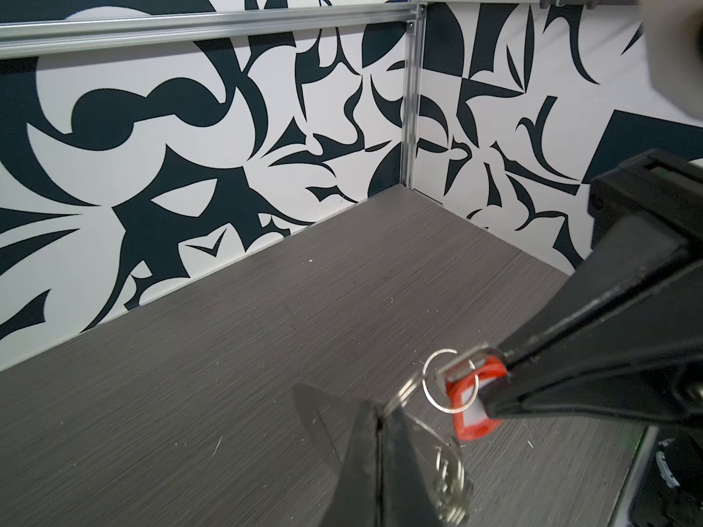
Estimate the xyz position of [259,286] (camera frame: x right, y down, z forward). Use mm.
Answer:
(-187, 43, 636)

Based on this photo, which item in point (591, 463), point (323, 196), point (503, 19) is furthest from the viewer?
point (323, 196)

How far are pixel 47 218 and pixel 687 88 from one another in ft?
2.322

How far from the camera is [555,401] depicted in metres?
0.099

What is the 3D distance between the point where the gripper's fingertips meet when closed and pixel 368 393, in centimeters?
38.5

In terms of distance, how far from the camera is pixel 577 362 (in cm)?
8.5

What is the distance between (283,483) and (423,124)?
2.705ft

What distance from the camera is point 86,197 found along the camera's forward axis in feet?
1.702

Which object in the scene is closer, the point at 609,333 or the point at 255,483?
the point at 609,333

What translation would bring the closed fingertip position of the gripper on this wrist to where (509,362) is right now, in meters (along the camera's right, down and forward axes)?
(0.048, -0.015, 0.004)

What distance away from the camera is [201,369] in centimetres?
50.9

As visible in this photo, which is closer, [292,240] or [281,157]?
[281,157]

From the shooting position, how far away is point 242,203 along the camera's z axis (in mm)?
677

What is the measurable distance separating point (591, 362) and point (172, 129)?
647mm

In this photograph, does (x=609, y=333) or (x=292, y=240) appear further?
(x=292, y=240)

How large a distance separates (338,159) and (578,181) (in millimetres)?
552

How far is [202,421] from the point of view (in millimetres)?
450

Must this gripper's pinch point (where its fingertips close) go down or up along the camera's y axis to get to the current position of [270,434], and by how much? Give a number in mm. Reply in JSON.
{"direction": "down", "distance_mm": 173}

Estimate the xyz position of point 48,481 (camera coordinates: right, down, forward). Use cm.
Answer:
(-37.6, 25.4, 41.7)

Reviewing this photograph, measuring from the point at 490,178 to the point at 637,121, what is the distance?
0.299 metres

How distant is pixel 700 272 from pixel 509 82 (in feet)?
2.242

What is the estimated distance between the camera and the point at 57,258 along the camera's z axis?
0.536 meters

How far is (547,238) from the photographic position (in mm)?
663

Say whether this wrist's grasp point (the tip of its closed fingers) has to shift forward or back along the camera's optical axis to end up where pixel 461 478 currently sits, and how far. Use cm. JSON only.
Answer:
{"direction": "forward", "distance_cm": 20.7}

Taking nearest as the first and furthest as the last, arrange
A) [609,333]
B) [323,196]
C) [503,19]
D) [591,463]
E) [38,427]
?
1. [609,333]
2. [591,463]
3. [38,427]
4. [503,19]
5. [323,196]

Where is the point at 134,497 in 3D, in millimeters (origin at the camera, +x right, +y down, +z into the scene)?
(-260, 264, 393)

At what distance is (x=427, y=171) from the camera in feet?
2.898
